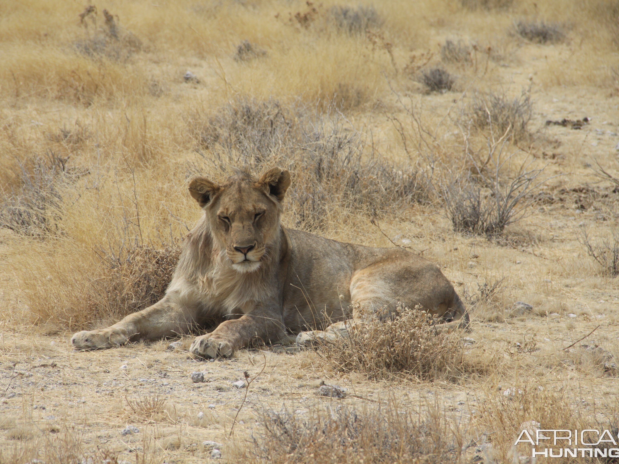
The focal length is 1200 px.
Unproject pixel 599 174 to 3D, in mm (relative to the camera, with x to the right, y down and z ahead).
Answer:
(4217, -832, 17470)

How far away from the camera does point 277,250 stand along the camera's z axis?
1011 centimetres

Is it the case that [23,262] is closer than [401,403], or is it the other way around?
[401,403]

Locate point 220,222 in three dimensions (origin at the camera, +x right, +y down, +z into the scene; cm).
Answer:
(-70, -7, 944)

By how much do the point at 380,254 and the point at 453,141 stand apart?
879 centimetres

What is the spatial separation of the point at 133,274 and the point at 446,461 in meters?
5.41

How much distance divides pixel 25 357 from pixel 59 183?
5.72 metres

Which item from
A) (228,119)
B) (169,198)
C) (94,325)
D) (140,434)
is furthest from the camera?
(228,119)

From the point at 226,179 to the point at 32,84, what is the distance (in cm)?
1144

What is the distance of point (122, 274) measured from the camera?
10.4 m

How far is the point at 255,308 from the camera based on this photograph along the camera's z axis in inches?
382

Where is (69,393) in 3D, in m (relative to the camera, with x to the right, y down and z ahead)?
(-1.47, 0.99, 7.33)

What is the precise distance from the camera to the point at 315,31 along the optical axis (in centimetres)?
2991

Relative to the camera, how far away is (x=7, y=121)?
1889 cm

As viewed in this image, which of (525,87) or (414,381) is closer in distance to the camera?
(414,381)

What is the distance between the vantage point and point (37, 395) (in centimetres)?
721

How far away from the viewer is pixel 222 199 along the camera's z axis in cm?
947

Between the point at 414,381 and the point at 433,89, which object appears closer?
the point at 414,381

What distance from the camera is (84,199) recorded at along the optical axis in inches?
498

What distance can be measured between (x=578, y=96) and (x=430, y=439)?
2076cm

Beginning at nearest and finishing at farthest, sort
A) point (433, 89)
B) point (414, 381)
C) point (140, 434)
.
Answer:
1. point (140, 434)
2. point (414, 381)
3. point (433, 89)

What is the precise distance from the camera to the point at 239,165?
48.4 ft

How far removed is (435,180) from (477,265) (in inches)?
133
